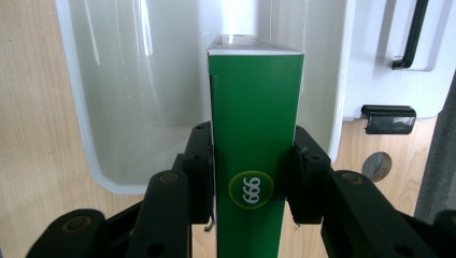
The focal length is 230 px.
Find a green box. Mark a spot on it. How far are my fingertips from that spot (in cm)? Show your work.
Where the fingertips would meet: pixel (246, 142), depth ≈ 11.2 cm
Green box: pixel (255, 67), depth ≈ 7.5 cm
Ahead = object depth − fingertip depth = 7.5 − 11.2 = -3.7 cm
Right of the fingertips ≈ 0.0 cm
Down from the fingertips ≈ -2.6 cm
Distance = √(ahead² + right² + down²) = √((-3.7)² + 0.0² + (-2.6)²) = 4.5 cm
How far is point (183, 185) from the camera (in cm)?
7.0
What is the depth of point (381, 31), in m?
0.26
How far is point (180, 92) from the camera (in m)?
0.27
